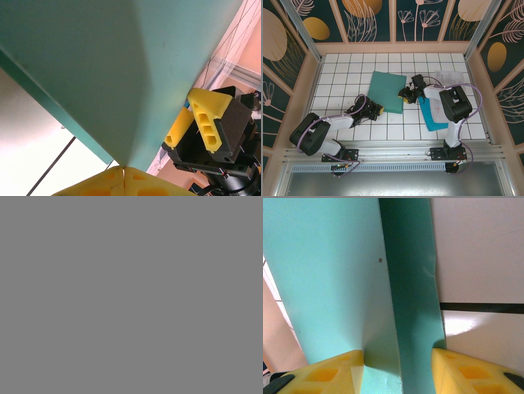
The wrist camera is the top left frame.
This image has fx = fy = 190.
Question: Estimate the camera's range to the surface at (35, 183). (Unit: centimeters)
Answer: 12.1 centimeters

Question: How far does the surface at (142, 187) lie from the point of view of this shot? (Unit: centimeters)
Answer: 7.0 centimeters

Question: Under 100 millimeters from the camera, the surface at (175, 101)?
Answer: no

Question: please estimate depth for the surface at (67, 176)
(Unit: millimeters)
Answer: 150 millimeters

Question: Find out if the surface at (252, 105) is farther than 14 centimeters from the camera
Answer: yes

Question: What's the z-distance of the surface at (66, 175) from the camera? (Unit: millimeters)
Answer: 148 millimeters

